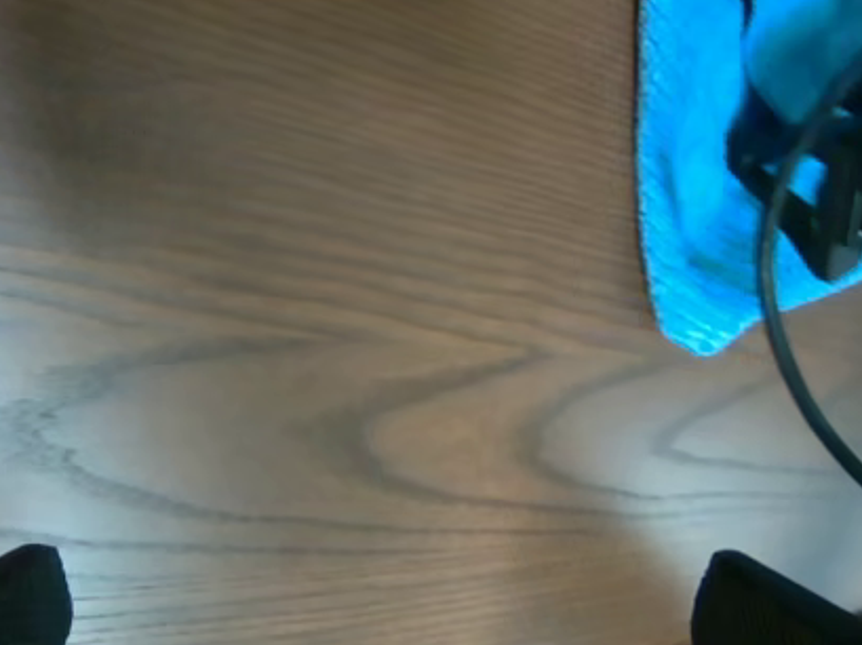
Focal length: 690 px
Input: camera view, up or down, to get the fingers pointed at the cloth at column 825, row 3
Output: up
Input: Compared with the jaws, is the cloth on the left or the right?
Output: right
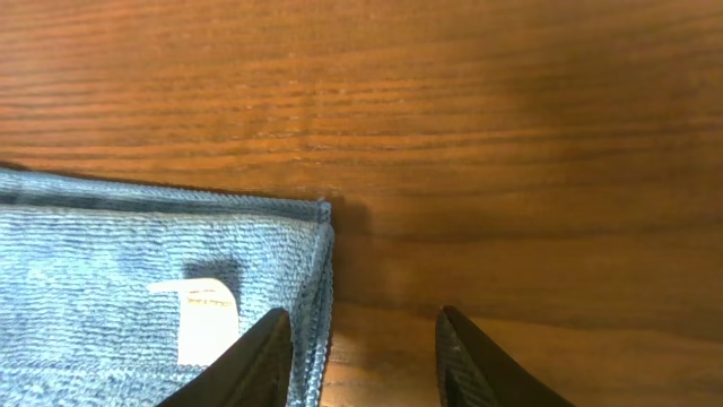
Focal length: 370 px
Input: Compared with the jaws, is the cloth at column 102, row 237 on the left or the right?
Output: left
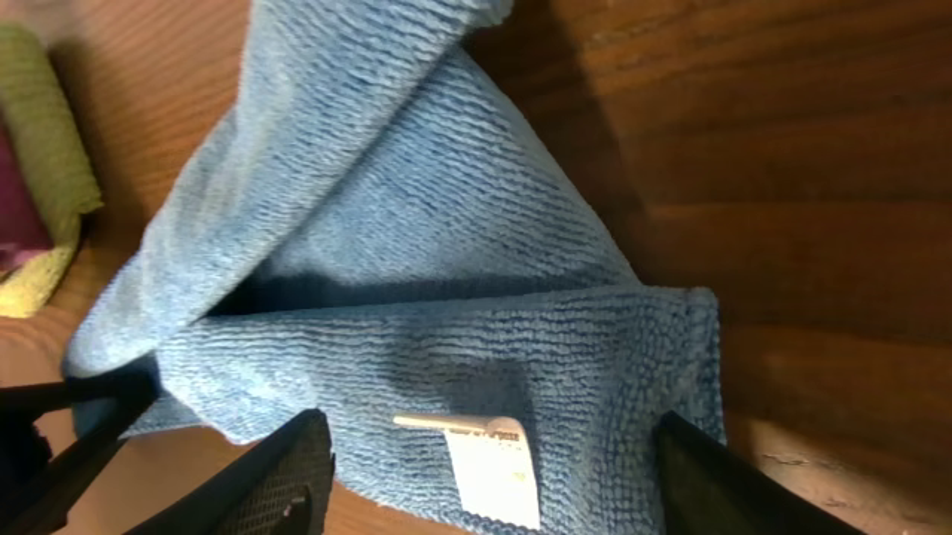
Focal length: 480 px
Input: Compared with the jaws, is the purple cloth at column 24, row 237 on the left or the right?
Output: left
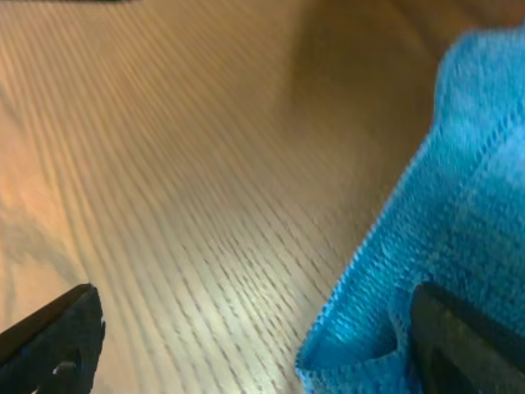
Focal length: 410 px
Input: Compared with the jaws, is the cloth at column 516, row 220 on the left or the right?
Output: right
